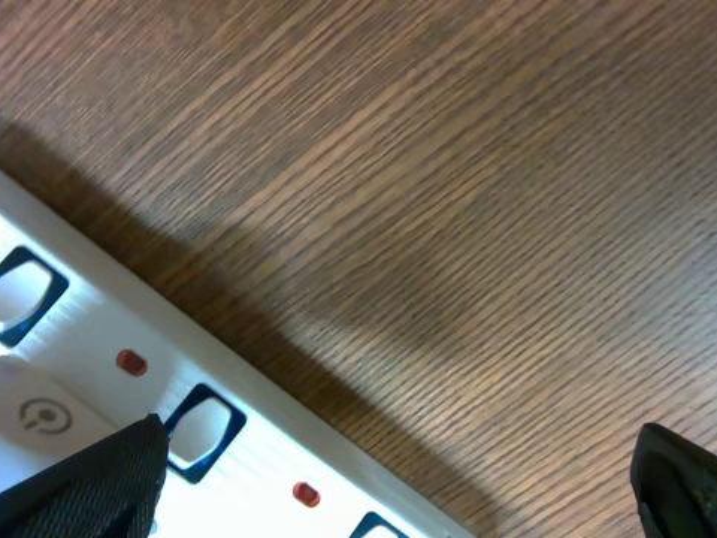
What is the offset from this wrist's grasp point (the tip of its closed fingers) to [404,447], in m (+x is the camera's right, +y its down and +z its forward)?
(0.006, 0.018, 0.047)

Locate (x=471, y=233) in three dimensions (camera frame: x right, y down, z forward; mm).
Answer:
(31, -9, 129)

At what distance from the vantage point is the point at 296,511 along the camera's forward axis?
0.411 feet

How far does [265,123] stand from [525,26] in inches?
2.83

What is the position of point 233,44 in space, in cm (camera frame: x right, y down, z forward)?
(-3.2, -5.9, 13.0)

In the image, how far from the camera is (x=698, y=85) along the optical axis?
0.115m

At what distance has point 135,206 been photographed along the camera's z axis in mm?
140

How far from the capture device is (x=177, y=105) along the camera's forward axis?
13.4 cm

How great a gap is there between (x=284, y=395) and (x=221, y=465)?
2.4 centimetres

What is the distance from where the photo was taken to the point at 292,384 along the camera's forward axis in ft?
0.468

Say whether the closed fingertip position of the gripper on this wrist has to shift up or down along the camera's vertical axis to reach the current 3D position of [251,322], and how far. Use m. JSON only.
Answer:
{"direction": "up", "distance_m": 0.019}

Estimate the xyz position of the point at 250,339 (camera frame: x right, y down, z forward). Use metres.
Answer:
(-0.031, 0.020, 0.142)

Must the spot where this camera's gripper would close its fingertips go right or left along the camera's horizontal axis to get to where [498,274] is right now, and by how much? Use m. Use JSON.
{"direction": "right", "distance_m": 0.030}

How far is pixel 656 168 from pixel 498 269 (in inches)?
1.92

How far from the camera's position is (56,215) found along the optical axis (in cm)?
13.9

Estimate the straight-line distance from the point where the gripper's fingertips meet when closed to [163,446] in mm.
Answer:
46

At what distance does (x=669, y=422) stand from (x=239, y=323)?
0.126 m

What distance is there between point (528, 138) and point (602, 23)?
0.109 ft

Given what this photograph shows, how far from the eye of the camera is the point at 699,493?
0.230 ft

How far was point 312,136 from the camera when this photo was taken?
13.1 cm

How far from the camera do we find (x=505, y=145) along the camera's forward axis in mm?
124

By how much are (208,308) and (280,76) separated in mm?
67

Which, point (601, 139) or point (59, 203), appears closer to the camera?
point (601, 139)
